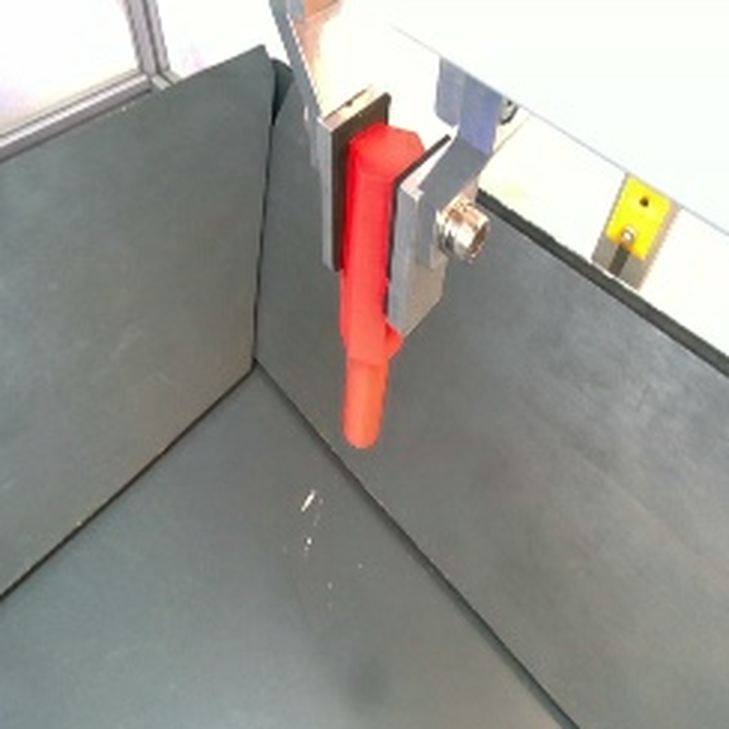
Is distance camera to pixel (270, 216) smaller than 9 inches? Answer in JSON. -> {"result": false}
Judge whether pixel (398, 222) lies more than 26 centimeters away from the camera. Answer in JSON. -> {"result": false}
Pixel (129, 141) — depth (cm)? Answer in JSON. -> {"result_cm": 39.0}
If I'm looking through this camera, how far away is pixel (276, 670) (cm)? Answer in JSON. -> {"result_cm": 33.4}
